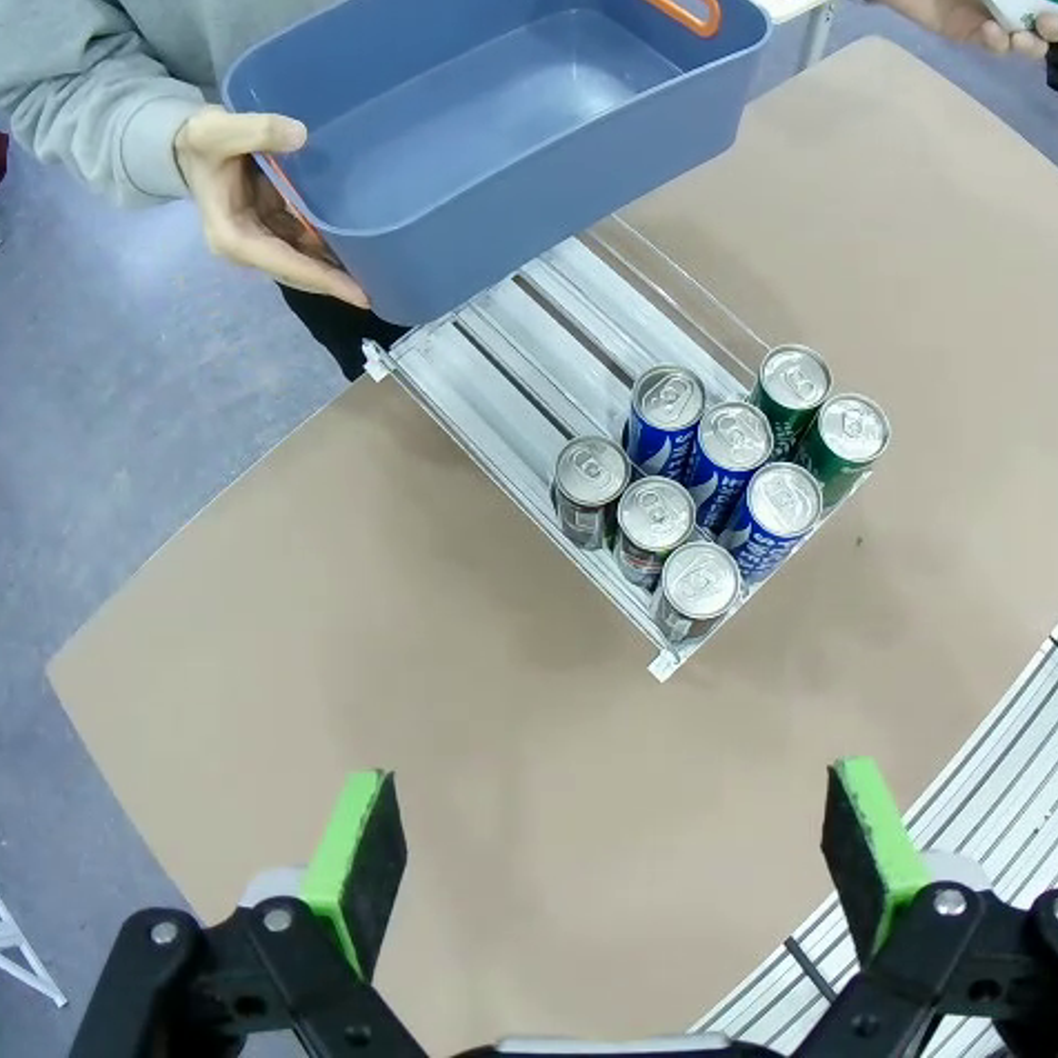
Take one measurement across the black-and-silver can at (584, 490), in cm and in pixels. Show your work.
True size ≈ 4.3 cm
Edge pixels: (555, 482), (617, 500)
Size in pixels = √((617 - 555)² + (500 - 482)²) = 65 px
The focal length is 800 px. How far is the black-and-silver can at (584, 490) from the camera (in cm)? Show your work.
Depth = focal length · true size / size in pixels = 800 · 4.3 / 65 = 52.9 cm
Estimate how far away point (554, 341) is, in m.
0.70
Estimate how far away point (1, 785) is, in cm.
135.1
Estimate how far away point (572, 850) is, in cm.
58.3
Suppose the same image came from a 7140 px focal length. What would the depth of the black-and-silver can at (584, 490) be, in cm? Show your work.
Depth = focal length · true size / size in pixels = 7140 · 4.3 / 65 = 472.3 cm
